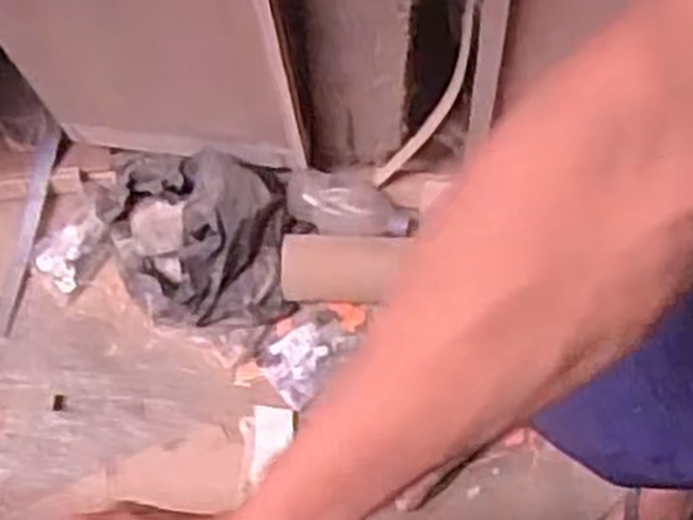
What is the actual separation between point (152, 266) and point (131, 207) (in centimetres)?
8.5

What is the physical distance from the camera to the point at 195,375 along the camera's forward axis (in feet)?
4.615

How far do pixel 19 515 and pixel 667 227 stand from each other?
1.233 metres

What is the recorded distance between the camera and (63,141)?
4.839 ft

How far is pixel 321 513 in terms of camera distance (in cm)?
40.7

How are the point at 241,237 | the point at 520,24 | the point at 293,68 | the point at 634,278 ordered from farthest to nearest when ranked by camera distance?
1. the point at 241,237
2. the point at 293,68
3. the point at 520,24
4. the point at 634,278

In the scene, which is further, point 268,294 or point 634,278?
point 268,294

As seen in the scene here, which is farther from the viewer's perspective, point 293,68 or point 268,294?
point 268,294

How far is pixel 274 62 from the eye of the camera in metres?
1.151

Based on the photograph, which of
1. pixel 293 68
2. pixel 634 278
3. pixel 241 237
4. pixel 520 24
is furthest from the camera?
pixel 241 237

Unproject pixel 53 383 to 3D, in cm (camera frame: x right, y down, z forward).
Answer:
(-41.7, 17.8, 142.2)

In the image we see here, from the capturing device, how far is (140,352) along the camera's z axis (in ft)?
4.662

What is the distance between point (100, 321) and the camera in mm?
1441

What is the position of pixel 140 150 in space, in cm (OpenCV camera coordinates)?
(-28.3, -14.7, 142.0)

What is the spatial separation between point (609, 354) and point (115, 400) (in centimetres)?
113.9

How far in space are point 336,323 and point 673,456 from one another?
2.424 ft

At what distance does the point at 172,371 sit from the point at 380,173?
1.347ft

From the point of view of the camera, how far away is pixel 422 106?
1.256 m

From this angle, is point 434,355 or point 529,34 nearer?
point 434,355

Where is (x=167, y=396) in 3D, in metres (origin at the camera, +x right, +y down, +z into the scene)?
(-0.255, 0.197, 1.408)

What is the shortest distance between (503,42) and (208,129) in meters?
0.517

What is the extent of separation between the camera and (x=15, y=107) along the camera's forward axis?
147.3 cm

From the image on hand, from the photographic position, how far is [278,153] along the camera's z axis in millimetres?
1368
